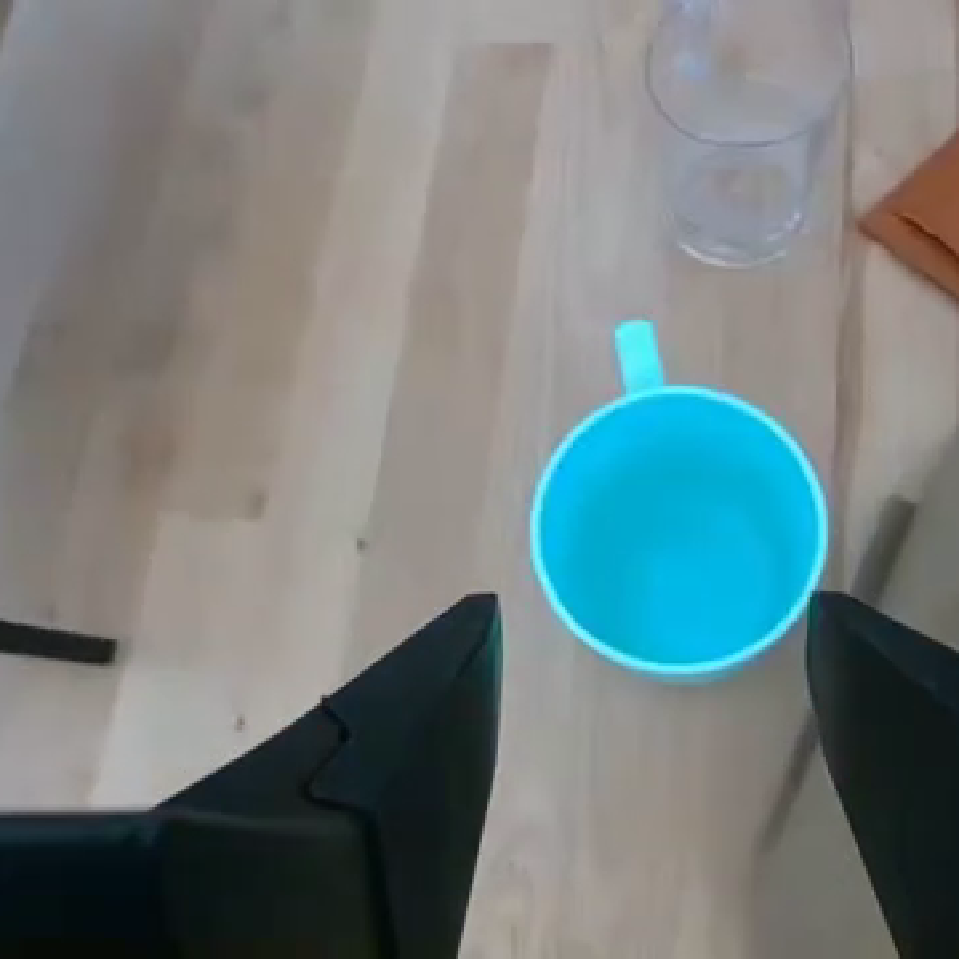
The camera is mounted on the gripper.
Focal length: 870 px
1. If the gripper were moved 3.8 inches forward, would its fingertips pass beyond the light blue mug at (683, 507)? (Y/N)
N.
2. Would moving right or moving left take the gripper toward the light blue mug at (683, 507)?
Right.
3. To reach the light blue mug at (683, 507) in this image, which way should the handle at (635, 334) go vertically?
Down.
4. Picture the camera frozen in place: which way must the handle at (635, 334) move to reach the horizontal centre of the image?
Left.
